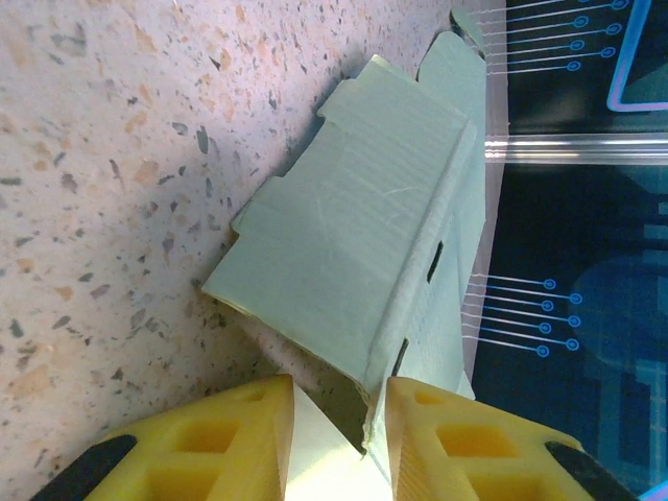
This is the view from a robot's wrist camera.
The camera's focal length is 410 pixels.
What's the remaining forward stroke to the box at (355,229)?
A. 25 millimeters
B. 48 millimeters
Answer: A.
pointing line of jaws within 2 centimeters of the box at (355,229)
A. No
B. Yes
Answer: A.
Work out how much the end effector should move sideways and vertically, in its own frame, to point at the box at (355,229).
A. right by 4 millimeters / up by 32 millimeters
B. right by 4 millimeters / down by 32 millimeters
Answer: A.
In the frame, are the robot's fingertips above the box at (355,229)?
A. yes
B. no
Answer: B.
